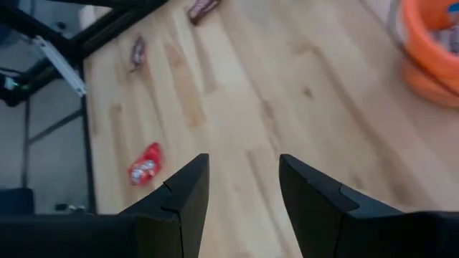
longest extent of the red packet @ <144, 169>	7.7 cm
